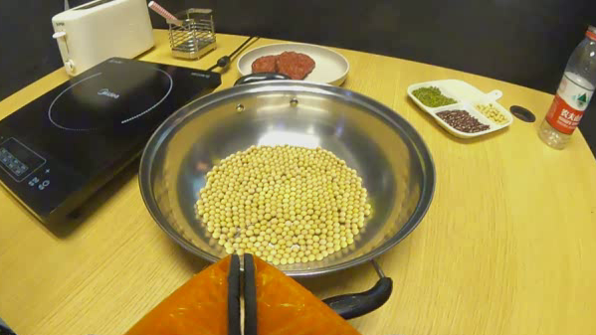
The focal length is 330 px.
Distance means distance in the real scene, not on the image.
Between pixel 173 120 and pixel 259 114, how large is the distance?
0.108 m

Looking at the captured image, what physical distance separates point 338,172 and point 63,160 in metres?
0.312

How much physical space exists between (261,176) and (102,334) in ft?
0.794

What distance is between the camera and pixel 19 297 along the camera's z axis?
7.74 inches

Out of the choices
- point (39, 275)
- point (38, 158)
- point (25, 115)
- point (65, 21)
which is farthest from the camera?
point (65, 21)

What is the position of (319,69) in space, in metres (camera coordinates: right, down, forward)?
(0.048, -0.219, 0.607)

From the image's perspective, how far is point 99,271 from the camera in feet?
0.810

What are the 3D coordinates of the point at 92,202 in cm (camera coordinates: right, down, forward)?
(-22.9, 5.3, 30.7)

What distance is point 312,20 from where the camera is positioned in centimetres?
70.7

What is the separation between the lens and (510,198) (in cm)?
34.9

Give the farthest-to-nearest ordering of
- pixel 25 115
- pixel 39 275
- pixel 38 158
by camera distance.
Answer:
pixel 25 115
pixel 38 158
pixel 39 275

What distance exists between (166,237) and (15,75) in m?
1.215

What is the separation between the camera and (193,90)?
424 mm

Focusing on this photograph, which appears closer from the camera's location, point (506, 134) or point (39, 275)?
point (39, 275)

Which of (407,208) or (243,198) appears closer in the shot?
(407,208)

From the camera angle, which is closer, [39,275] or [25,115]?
[39,275]

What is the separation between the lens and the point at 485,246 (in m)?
0.296

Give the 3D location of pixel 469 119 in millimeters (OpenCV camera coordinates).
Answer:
(283, -77, 466)

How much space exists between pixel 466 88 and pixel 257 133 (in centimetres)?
42.4

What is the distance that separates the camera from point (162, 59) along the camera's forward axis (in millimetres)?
639

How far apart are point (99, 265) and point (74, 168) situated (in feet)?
0.403

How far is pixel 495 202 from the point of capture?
0.345 metres

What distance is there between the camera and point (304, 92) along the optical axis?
377 mm
